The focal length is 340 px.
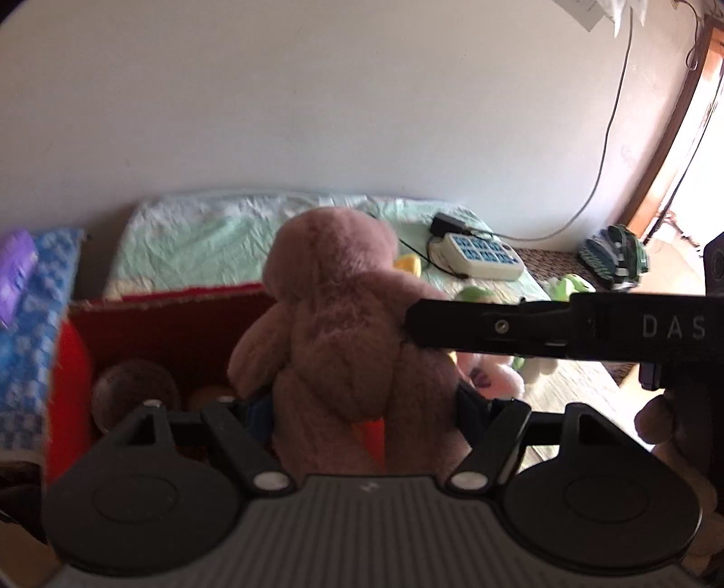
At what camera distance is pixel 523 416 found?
0.284 ft

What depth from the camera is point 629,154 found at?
2.977 ft

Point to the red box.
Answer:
(172,312)

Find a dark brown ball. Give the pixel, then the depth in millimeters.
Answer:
(136,389), 237 millimeters

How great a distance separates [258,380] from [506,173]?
0.856 m

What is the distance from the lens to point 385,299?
129 mm

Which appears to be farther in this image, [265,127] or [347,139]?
[347,139]

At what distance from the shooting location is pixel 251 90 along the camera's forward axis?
454mm

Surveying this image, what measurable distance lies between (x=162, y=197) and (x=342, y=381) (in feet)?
1.869

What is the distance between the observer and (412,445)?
0.363ft

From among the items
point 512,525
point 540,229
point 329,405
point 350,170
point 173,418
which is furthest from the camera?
point 540,229

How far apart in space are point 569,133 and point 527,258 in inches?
16.89

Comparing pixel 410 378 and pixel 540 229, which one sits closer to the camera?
pixel 410 378

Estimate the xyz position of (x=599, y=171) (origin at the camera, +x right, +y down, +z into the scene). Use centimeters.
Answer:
(79.1, -44.8, 91.5)

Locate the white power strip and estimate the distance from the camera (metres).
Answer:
[480, 256], 0.581 metres

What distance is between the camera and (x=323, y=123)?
0.547m

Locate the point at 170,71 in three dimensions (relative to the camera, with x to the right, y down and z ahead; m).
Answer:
(-0.320, -0.362, 0.367)

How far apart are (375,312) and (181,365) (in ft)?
0.702

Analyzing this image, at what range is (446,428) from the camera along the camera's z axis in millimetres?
113

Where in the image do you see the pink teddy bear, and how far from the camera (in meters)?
[335, 317], 0.123 meters

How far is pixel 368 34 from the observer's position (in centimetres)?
44.7
